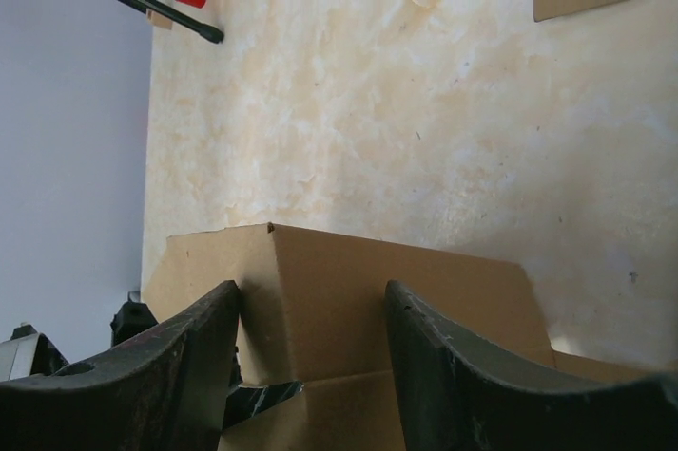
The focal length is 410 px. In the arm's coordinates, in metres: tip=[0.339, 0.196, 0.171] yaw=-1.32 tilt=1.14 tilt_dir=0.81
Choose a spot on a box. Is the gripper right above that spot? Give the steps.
Box: at (310, 274)
Going straight down, the gripper lands at: (312, 287)
Offset right in the image ≈ 0.011 m
Offset up in the image ≈ 0.006 m
Image right, in the arm's axes = (cos(yaw), sin(yaw)) = (cos(-1.32), sin(-1.32)) = (0.248, -0.969)
Image up, in the arm's axes = (-sin(yaw), cos(yaw)) = (0.969, 0.248)
Move = offset right × image right + offset up × image up = 0.011 × (0.248, -0.969) + 0.006 × (0.969, 0.248) = (0.009, -0.009) m
Target = tip + move = (0.339, 0.196) + (0.009, -0.009) = (0.348, 0.187) m
Length of the move = √(0.009² + (-0.009)²) = 0.013 m
Lined up (within 0.02 m)? 0.013 < 0.02, so yes
